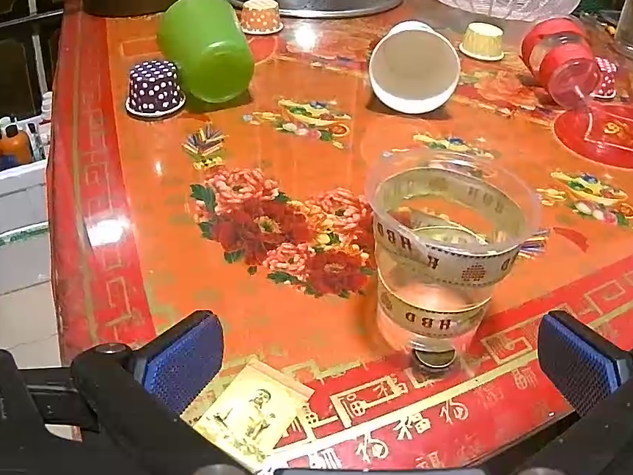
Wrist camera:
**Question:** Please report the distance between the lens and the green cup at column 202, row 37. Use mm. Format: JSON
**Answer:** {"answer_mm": 403}

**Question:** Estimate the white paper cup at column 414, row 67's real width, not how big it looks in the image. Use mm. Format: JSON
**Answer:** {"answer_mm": 74}

